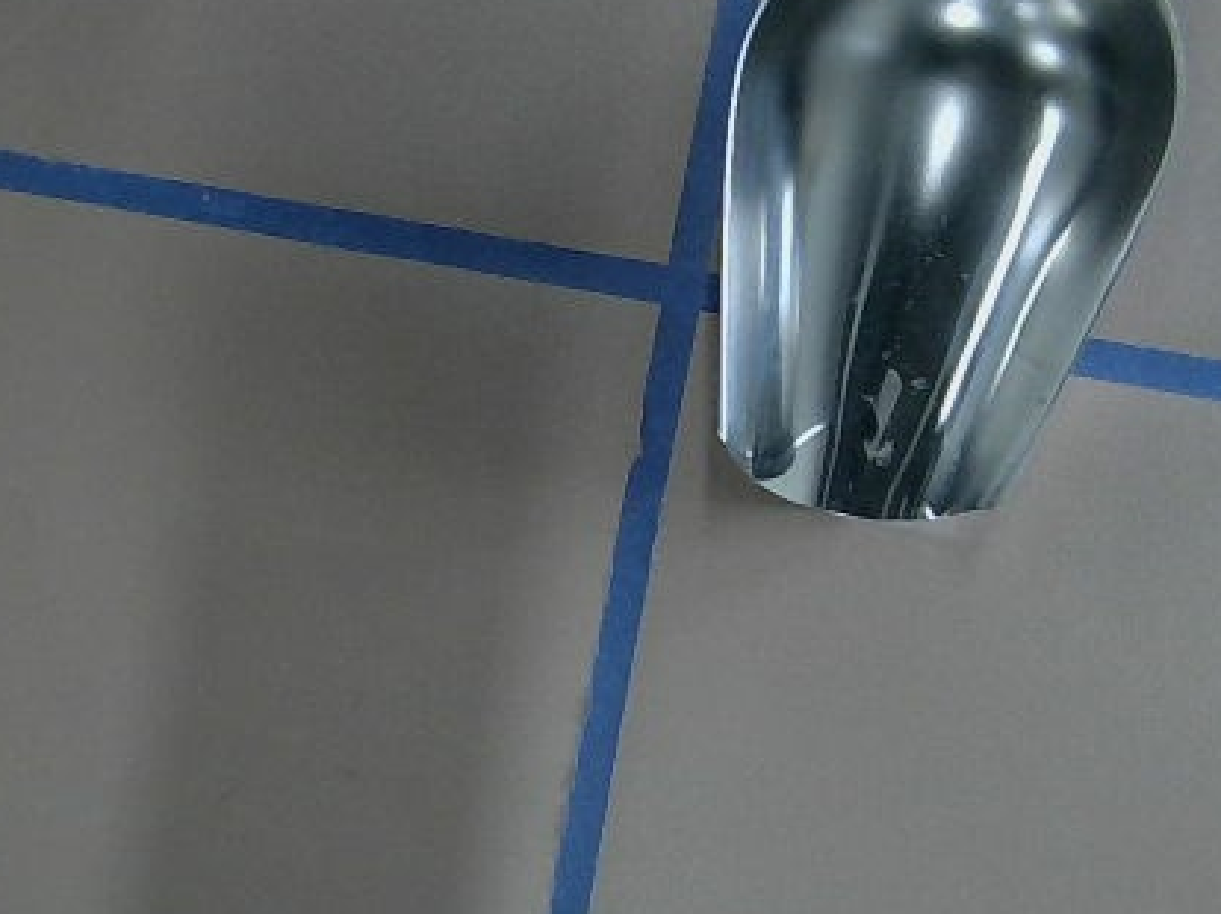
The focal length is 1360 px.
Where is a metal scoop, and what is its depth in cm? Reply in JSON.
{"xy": [948, 190], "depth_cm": 30.9}
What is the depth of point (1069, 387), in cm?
34.1
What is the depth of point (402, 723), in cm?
35.2
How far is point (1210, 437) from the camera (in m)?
0.339
